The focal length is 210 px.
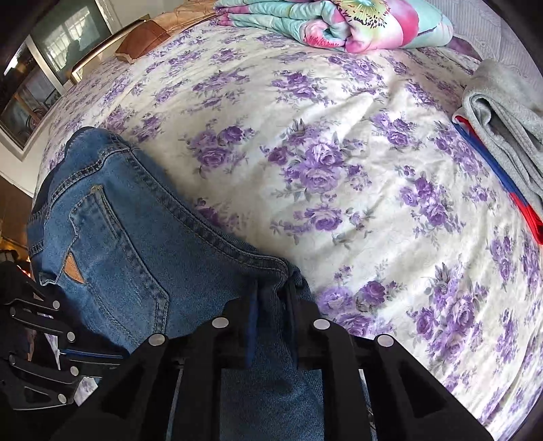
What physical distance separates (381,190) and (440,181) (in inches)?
2.54

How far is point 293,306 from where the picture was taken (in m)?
0.092

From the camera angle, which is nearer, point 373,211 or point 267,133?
point 373,211

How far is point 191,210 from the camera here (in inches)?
4.85

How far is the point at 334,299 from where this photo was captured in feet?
0.382

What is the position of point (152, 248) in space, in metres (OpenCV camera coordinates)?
(-0.074, 0.010, 0.113)

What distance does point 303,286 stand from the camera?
113 millimetres

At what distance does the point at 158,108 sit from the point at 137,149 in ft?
0.318

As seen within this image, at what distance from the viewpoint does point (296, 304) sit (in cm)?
9.4

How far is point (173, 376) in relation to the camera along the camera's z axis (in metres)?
0.059

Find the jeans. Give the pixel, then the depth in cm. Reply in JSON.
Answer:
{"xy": [135, 244], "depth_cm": 11.3}

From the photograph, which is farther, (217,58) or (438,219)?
(217,58)

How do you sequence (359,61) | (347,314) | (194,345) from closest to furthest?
(194,345) < (347,314) < (359,61)

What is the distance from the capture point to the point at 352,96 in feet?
0.540

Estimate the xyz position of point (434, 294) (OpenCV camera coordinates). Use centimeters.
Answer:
(10.9, 4.2, 10.5)

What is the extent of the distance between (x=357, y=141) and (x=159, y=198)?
0.155 metres

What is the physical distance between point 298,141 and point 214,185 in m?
0.072

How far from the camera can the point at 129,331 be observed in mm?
102
